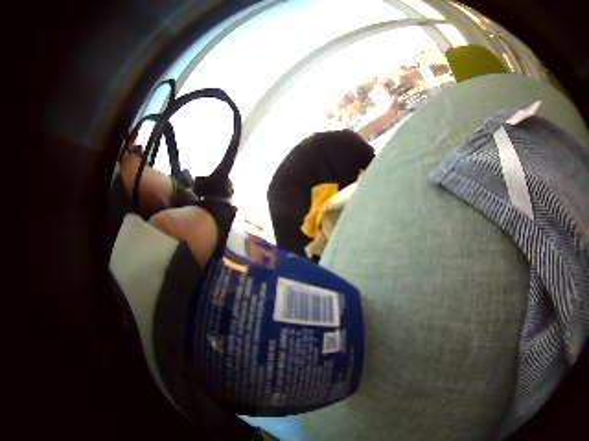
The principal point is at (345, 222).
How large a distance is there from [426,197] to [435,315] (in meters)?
0.079

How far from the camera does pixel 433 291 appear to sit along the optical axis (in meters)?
0.063

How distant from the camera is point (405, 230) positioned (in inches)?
4.01

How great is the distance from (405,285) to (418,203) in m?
0.061

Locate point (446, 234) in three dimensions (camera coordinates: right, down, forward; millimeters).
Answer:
(58, 7, 74)

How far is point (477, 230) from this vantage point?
0.191ft

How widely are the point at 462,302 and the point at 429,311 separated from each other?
0.018 metres

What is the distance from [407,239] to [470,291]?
54 millimetres

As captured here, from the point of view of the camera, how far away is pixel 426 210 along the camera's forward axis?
9.5 centimetres

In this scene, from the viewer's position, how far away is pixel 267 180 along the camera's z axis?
53.95 inches

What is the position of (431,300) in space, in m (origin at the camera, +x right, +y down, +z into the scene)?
(0.043, 0.039, 0.061)

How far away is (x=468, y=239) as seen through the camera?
0.200 ft

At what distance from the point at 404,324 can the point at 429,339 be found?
0.018 metres

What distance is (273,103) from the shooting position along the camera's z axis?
1.073 metres

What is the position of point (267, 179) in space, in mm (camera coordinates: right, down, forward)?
(-789, -441, 1366)

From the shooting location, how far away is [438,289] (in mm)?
62

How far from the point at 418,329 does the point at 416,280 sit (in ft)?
0.092

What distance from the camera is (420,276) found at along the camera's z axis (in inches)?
2.92
